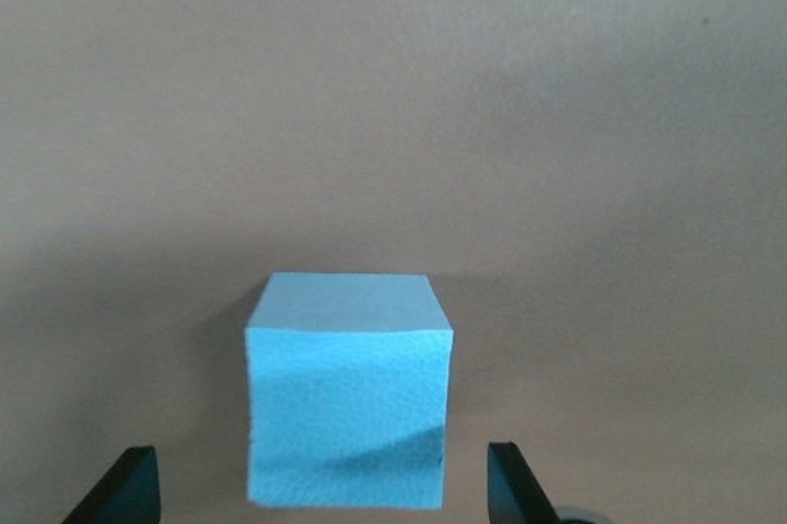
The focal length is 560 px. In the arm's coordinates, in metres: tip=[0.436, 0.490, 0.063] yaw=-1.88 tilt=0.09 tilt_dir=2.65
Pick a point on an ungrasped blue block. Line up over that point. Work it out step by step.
Ungrasped blue block: pixel (346, 390)
Going straight down, the gripper lands at: (324, 455)
Offset right in the picture ≈ 0.007 m
Offset up in the picture ≈ 0.025 m
Picture right, in the arm's axes = (cos(yaw), sin(yaw)) = (cos(-1.88), sin(-1.88)) = (-0.304, -0.953)
Picture up, in the arm's axes = (-sin(yaw), cos(yaw)) = (0.953, -0.304)
Move = offset right * picture right + offset up * picture up = 0.007 * (-0.304, -0.953) + 0.025 * (0.953, -0.304) = (0.022, -0.014) m
Goal = tip + move = (0.436, 0.490) + (0.022, -0.014) = (0.458, 0.476) m
Length of the move = sqrt(0.022^2 + (-0.014)^2) = 0.026 m
Lined up before moving (within 0.02 m)? 0.026 >= 0.02, so no
